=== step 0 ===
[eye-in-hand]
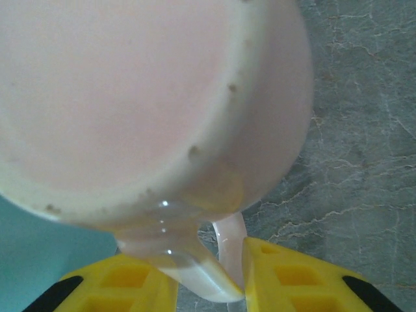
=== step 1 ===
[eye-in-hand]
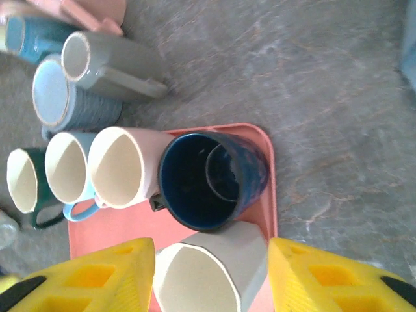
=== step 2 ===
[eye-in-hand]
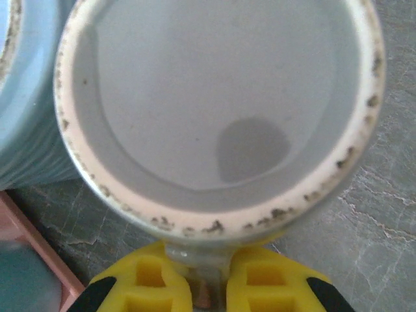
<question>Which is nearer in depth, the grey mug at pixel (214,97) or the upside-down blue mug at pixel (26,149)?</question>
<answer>The grey mug.</answer>
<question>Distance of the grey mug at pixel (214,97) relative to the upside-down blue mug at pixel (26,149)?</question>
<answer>Roughly 6.1 cm.</answer>
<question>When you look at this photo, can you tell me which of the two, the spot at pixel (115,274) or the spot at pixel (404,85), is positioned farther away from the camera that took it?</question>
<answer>The spot at pixel (404,85).</answer>
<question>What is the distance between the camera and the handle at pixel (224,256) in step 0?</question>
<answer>Roughly 12.6 cm.</answer>
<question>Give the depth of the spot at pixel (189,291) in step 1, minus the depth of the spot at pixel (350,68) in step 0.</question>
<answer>11.0 cm.</answer>
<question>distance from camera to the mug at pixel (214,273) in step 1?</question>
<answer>Roughly 22.1 cm.</answer>
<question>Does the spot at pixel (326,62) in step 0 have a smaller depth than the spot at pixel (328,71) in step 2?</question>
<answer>No.</answer>
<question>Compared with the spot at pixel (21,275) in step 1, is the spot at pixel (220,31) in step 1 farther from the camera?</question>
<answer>No.</answer>
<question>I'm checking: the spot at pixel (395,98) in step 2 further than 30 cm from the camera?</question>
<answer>No.</answer>
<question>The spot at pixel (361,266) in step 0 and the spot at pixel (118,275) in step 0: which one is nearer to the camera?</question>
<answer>The spot at pixel (118,275) in step 0.</answer>
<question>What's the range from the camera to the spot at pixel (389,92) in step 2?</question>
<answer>Roughly 13.8 cm.</answer>
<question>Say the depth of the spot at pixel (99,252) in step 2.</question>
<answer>Roughly 14.7 cm.</answer>
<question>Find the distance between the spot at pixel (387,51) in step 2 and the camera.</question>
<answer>Roughly 14.0 cm.</answer>
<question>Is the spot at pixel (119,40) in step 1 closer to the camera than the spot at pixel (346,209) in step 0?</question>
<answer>No.</answer>
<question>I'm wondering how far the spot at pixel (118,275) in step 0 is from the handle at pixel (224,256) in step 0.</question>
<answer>Roughly 6.8 cm.</answer>
